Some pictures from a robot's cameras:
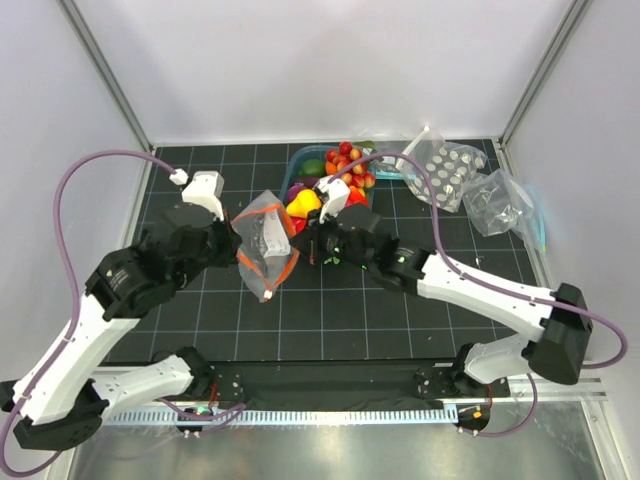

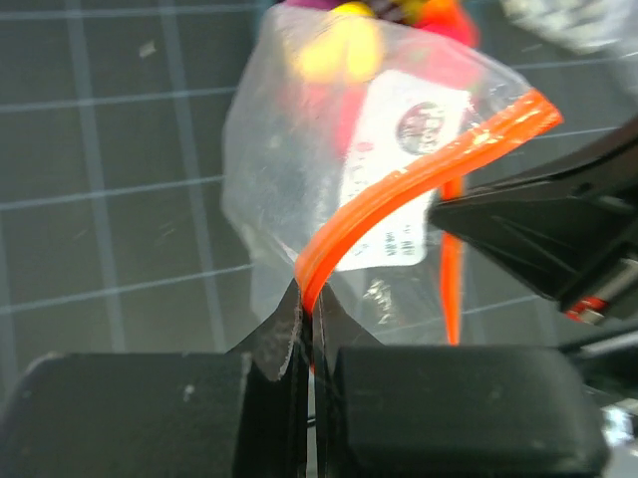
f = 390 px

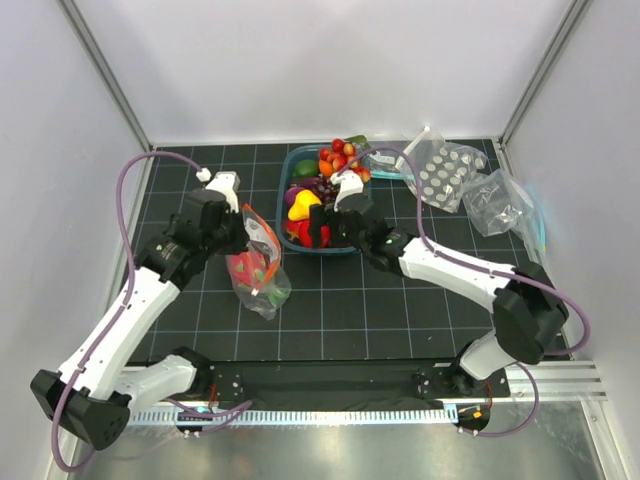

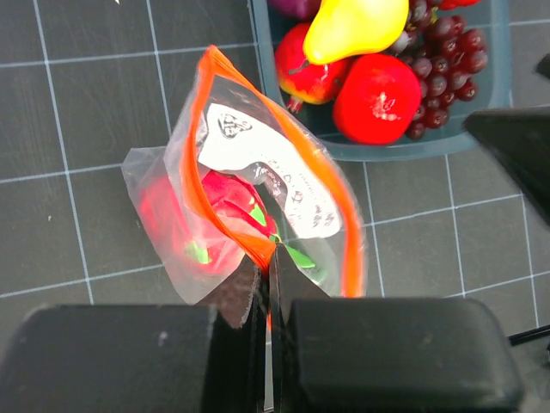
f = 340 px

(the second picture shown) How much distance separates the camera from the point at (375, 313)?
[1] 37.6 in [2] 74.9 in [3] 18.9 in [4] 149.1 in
3
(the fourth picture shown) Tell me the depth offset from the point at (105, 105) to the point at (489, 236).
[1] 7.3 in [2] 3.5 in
2
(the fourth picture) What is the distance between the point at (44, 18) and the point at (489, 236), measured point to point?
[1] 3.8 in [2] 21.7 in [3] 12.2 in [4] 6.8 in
2
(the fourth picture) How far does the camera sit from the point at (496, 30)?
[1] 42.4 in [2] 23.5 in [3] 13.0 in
3
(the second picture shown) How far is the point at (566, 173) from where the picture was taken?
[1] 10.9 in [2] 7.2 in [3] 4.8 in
2
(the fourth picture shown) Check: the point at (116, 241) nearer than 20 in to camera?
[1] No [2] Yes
2
